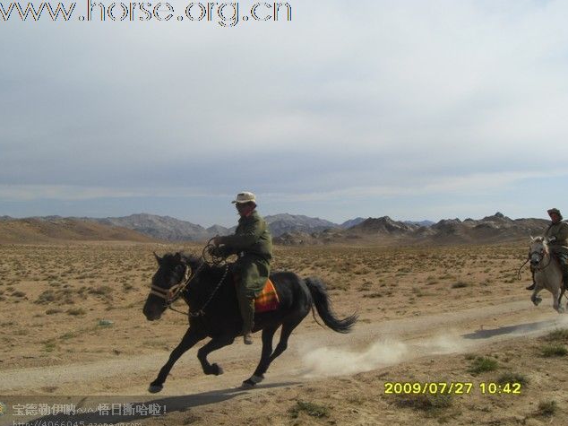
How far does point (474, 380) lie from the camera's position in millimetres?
7376

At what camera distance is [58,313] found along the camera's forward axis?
728 inches

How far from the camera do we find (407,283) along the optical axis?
2628cm

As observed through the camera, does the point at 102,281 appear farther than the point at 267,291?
Yes

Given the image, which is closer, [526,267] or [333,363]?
[333,363]

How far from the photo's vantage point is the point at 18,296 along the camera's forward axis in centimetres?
2296

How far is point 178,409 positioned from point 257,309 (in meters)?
1.79

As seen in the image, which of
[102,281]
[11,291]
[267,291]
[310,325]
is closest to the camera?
[267,291]

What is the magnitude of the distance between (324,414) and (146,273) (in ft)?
100.0

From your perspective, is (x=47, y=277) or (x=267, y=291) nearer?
(x=267, y=291)

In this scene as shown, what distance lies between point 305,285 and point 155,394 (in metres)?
2.91

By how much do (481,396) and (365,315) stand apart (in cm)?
918

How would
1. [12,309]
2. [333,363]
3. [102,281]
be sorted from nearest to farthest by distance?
[333,363]
[12,309]
[102,281]

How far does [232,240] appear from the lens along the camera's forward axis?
7.13m

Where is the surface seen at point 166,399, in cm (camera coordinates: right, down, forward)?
(-173, 274, 702)

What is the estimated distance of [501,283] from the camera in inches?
960

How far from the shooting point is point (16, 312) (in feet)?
61.7

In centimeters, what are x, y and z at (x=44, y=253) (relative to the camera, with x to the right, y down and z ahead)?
(-3497, 591, 6977)

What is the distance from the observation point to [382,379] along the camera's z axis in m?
7.60

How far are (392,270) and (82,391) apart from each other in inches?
1158

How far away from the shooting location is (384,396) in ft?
22.5

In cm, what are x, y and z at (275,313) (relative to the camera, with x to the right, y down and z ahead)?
(-14, 161, 765)

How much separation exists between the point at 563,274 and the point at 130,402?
11666 mm
